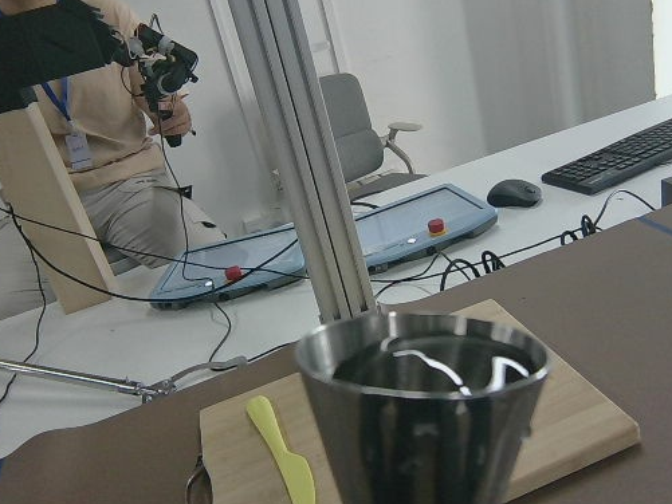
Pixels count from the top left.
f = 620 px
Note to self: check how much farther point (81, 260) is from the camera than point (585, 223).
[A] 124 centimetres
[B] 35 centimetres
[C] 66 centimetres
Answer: B
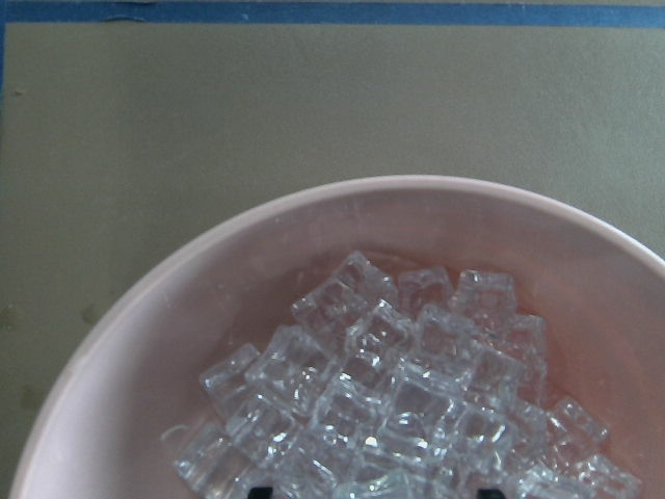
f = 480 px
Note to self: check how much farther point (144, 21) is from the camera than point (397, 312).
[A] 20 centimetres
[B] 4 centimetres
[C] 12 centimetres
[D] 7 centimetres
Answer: B
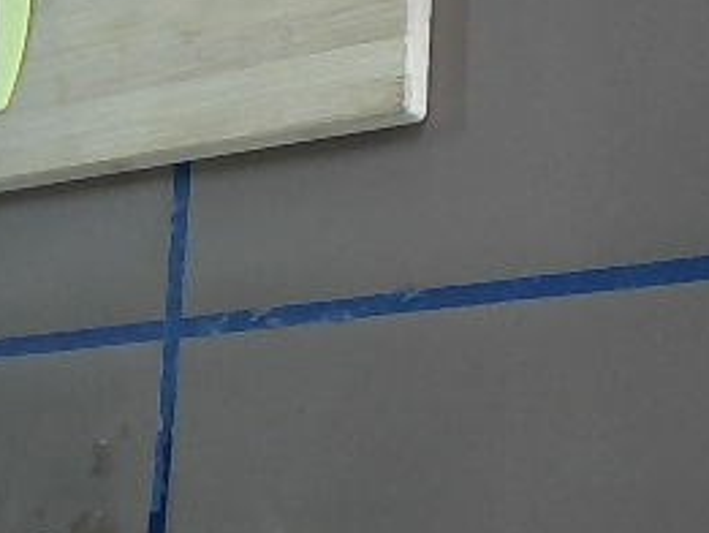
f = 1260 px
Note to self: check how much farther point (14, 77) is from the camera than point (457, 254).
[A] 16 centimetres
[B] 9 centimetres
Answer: A
